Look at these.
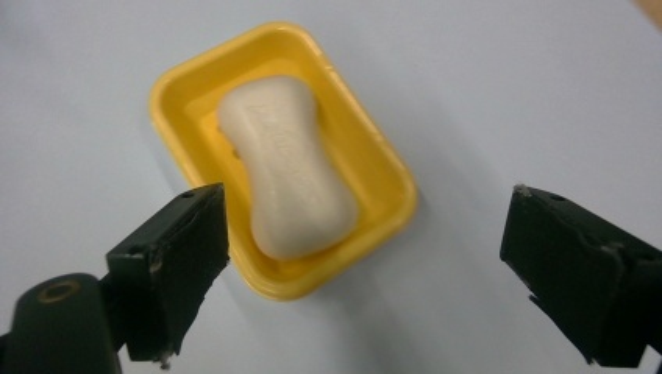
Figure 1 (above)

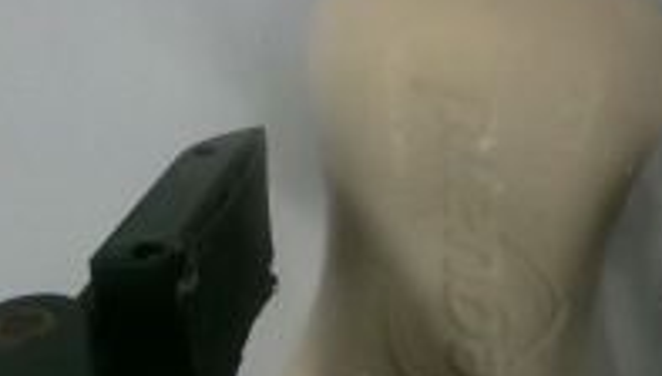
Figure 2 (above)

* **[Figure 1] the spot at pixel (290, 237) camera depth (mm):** 152
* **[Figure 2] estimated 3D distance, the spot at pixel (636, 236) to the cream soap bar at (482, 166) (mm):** 46
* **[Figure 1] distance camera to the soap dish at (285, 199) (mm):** 154
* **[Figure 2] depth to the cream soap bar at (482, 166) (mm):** 94
